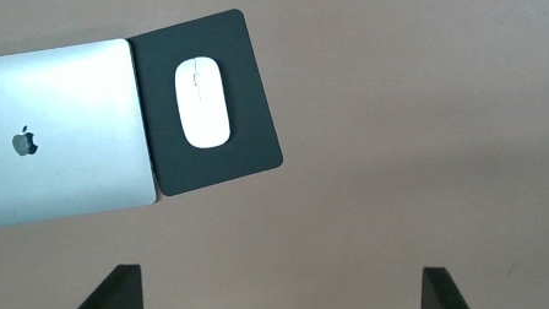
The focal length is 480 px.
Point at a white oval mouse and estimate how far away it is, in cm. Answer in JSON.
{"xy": [202, 102], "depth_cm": 58.8}
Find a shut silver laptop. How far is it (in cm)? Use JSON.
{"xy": [31, 137], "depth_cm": 58.6}
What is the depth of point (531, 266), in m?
0.638
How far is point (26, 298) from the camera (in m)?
0.613
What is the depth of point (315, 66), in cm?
60.5
